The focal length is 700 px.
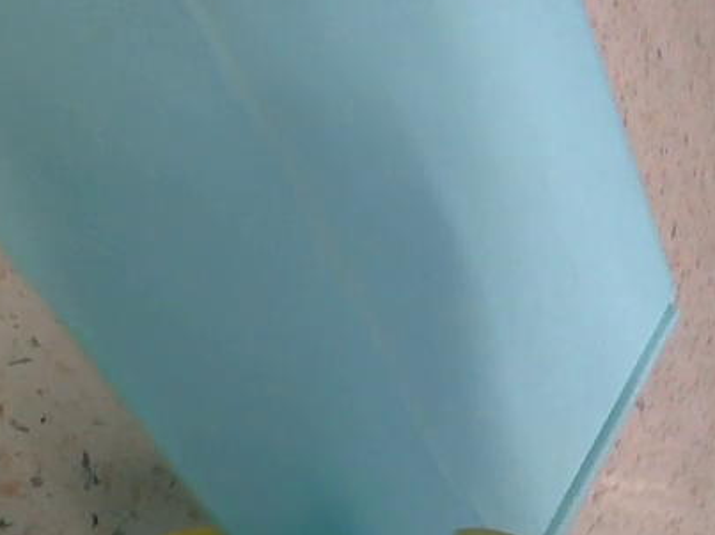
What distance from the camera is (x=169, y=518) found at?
0.13 metres

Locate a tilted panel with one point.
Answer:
[290, 192]

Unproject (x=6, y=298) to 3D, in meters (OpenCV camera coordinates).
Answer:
(-0.059, 0.005, 0.114)

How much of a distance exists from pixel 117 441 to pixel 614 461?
0.19 m

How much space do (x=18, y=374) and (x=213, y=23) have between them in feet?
0.24

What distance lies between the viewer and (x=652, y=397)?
10.85 inches

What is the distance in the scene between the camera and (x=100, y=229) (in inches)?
4.78

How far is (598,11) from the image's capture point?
0.25m

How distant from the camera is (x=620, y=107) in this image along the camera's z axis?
0.26 metres

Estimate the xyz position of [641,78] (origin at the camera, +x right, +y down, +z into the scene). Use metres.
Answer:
(0.109, -0.072, 0.274)

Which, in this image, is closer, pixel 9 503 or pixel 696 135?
pixel 9 503

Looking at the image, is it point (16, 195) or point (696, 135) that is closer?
point (16, 195)

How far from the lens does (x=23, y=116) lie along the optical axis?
4.51 inches

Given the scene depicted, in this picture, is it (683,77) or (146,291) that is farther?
(683,77)

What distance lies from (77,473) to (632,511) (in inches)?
8.59

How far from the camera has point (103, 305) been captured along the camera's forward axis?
12.3 cm

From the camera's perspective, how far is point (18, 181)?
11.5cm
